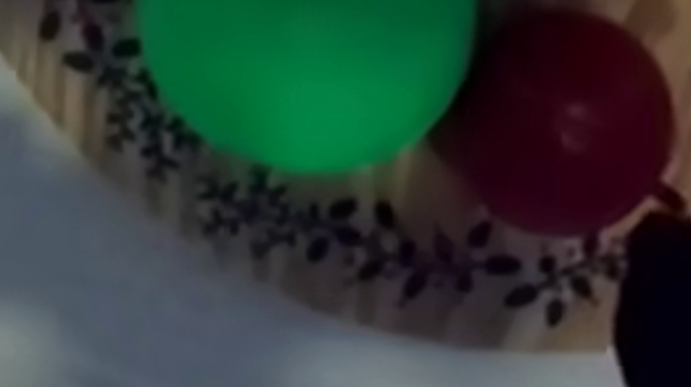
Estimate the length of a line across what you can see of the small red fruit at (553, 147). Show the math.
Actual span: about 5.0 cm
Edge pixels: (510, 224), (621, 26)
Apparent span = sqrt((621 - 510)^2 + (224 - 26)^2) = 227 px
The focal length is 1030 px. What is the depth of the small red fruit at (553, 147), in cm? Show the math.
Distance = focal length * actual span / apparent span = 1030 * 5.0 / 227 = 22.7 cm
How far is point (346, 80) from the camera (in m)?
0.197
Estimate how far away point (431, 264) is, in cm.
25.8
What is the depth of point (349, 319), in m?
0.263
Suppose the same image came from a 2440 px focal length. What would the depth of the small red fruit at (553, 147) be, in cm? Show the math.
Distance = focal length * actual span / apparent span = 2440 * 5.0 / 227 = 53.7 cm
